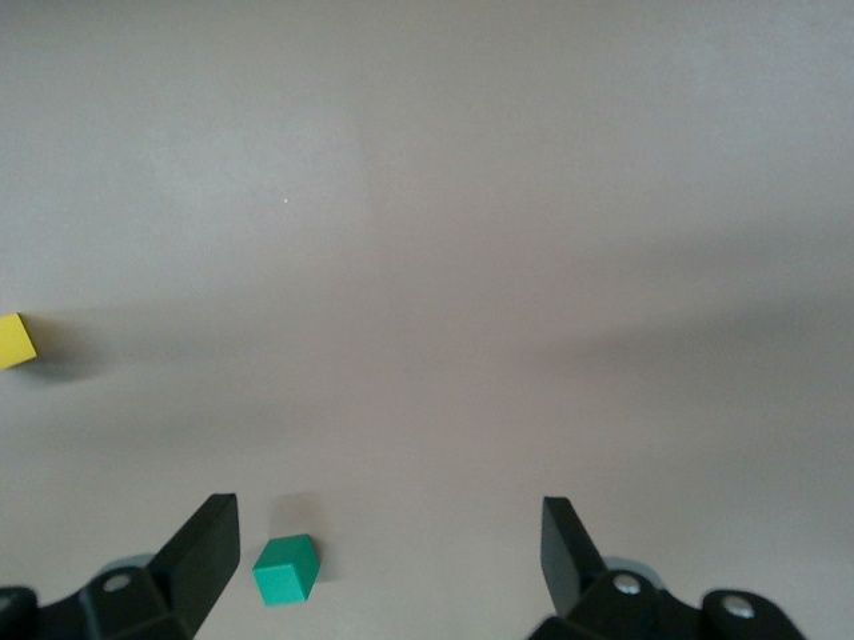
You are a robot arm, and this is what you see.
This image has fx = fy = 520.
Query: is the green cube at (x=287, y=570) on the gripper's right side
Result: No.
Query: Per the end effector's camera, does it need to go up or down to point at the green cube at (x=287, y=570)?
Result: Down.
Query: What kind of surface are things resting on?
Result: They're on a plain, smooth, light grey surface with some soft shadows across it.
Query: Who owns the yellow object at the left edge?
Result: The photo can't tell me who owns the yellow object.
Query: tcp to the green cube at (x=287, y=570) along the approach axis, how far
Result: 13.7 inches.
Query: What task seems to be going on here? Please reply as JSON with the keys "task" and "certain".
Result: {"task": "possibly picking up or moving small coloured blocks with a gripper", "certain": false}
